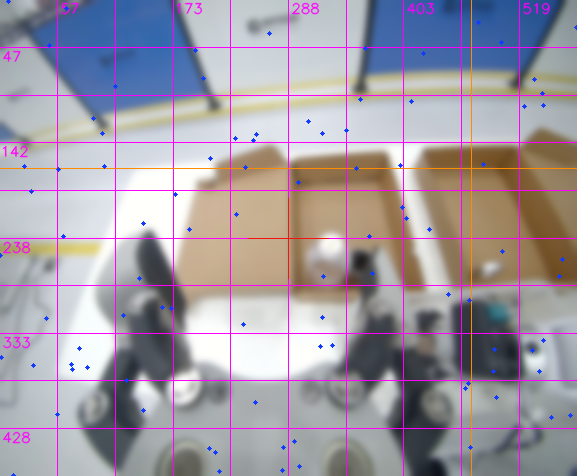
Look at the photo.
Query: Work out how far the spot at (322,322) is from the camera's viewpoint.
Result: 402 mm
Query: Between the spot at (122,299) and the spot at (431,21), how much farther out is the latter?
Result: 1418 mm
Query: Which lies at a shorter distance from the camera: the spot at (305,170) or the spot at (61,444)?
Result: the spot at (305,170)
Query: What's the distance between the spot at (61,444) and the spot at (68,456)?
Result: 80 mm
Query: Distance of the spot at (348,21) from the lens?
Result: 1587 mm
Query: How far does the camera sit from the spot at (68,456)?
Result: 950 mm
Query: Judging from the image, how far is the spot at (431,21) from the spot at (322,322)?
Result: 2460 mm
